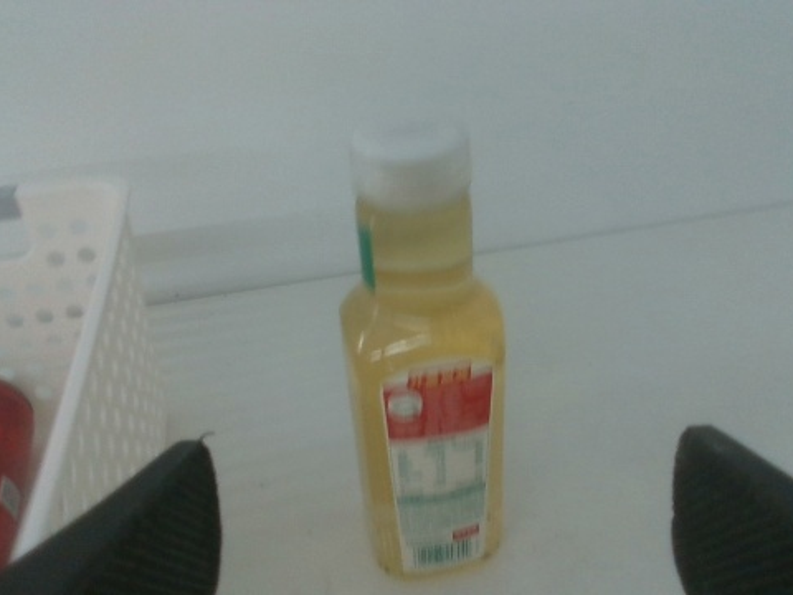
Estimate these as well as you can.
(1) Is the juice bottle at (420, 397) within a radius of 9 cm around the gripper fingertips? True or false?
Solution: False
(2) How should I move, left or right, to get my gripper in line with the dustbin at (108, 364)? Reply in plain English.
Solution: Left, no doubt.
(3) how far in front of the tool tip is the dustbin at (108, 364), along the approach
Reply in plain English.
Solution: 15.4 cm ahead.
